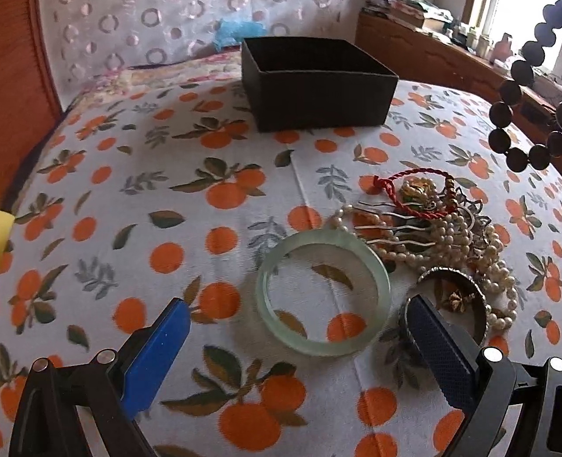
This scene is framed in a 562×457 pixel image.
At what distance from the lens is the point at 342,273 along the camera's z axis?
146mm

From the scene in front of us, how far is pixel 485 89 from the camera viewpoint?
3.099 ft

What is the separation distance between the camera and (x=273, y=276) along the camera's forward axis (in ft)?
0.472

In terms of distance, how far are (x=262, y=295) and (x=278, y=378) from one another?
0.044 metres

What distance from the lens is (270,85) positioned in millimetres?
186

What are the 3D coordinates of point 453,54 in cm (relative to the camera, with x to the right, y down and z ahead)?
(94.7, -97.5, 104.8)

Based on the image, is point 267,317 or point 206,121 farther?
point 206,121

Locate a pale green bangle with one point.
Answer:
(324, 292)

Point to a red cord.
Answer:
[420, 196]

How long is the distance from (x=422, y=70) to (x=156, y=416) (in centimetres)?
187.8

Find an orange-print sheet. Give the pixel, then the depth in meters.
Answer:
(229, 196), 0.177 meters

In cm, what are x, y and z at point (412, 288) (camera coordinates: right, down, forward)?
(7.6, 3.5, 14.0)

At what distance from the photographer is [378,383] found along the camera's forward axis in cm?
10.9

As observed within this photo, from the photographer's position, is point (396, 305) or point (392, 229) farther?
point (392, 229)

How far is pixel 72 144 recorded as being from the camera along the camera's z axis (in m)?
0.219

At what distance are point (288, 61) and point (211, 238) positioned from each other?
0.782 ft

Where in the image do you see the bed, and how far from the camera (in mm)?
[132,204], 171 mm

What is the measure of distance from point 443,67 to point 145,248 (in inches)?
67.64

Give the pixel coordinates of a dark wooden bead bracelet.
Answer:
(536, 91)

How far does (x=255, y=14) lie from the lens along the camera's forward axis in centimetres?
151.8

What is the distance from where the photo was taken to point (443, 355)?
0.072 meters

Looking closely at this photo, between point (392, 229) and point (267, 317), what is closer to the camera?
point (267, 317)
